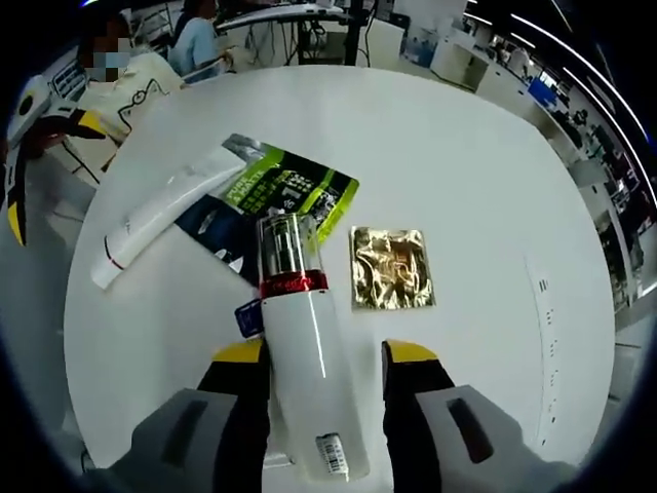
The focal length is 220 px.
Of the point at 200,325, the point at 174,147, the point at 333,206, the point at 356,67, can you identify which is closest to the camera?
the point at 200,325

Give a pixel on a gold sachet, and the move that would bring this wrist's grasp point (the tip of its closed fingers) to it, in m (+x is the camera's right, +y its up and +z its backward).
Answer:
(390, 269), offset (0.038, 0.038, -0.031)

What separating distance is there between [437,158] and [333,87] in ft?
0.664

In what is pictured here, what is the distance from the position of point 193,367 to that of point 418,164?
11.07 inches

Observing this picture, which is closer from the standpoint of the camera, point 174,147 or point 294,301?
point 294,301

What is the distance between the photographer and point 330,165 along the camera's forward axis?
7.87 inches

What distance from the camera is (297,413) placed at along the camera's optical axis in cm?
8.6

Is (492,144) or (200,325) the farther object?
(492,144)

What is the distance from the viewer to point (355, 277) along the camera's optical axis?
15.5 cm

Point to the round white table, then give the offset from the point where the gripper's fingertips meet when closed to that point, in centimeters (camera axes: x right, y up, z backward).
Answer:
(462, 154), offset (17.4, 18.0, -10.4)

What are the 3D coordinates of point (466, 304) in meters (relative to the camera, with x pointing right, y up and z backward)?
(0.118, -0.048, -0.149)

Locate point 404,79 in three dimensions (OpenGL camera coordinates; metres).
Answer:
(0.167, 0.350, -0.333)

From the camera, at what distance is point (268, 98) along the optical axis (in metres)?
0.259

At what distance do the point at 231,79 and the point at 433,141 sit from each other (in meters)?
0.383

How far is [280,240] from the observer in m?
0.120

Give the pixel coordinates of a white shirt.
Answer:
[128, 87]

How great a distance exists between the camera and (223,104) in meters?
0.254

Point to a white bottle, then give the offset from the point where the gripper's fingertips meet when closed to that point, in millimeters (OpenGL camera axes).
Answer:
(308, 395), offset (-20, -18, 39)

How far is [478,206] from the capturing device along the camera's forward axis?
7.66 inches

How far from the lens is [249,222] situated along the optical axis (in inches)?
6.55

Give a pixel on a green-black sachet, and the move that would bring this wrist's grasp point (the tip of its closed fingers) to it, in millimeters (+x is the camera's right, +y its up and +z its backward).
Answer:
[279,190], offset (-50, 103, -51)

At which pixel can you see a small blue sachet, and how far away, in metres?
(246, 316), 0.137 metres

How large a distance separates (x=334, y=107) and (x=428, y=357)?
29.5 centimetres
